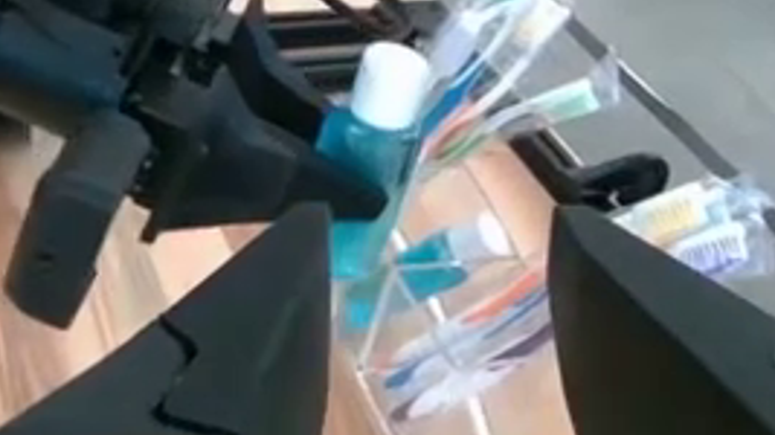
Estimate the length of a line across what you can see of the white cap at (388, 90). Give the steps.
True size ≈ 2.6 cm
Opposite edges: (377, 125), (403, 48)
Apparent size = √((403 - 377)² + (125 - 48)²) = 81 px
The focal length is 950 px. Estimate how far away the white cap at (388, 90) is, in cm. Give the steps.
Depth = focal length × true size / apparent size = 950 × 2.6 / 81 = 30.5 cm
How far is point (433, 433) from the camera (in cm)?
45.5
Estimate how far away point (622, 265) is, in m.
0.088
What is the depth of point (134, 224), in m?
0.522
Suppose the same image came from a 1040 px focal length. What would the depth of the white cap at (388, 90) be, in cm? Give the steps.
Depth = focal length × true size / apparent size = 1040 × 2.6 / 81 = 33.4 cm
